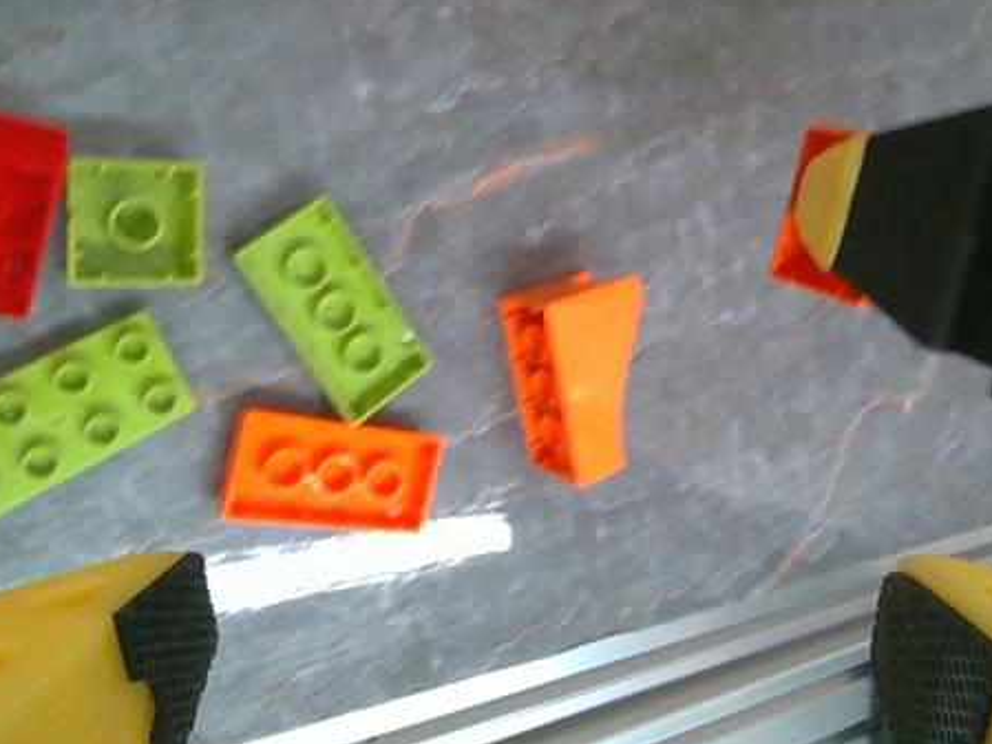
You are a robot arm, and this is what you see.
Query: A person stands opposite the camera, facing it. Is 'reach right from the orange wedge' the right advice for getting the flat orange brick at pixel 332,473?
A: no B: yes
Result: B: yes
Query: If the flat orange brick at pixel 332,473 tows the orange wedge behind it, which way is the pair heading in the image, left or right?
A: left B: right
Result: A: left
Query: Scrolling through this picture from its upper end, which of the green brick at pixel 336,310 or the flat orange brick at pixel 332,473 do you come across first?
A: the green brick B: the flat orange brick
Result: A: the green brick
Query: Suppose the image is rotated 180 degrees. Which of the green brick at pixel 336,310 or the flat orange brick at pixel 332,473 would end up nearer the bottom edge?
A: the green brick B: the flat orange brick
Result: A: the green brick
Query: Splitting the photo into two halves along a vertical line through the gripper, is the green brick at pixel 336,310 missing from the left or right part?
A: right B: left
Result: A: right
Query: To tap the green brick at pixel 336,310 on the edge nearest to the gripper, which edge should the gripper aim for, right or left as seen by the camera?
A: left B: right
Result: B: right
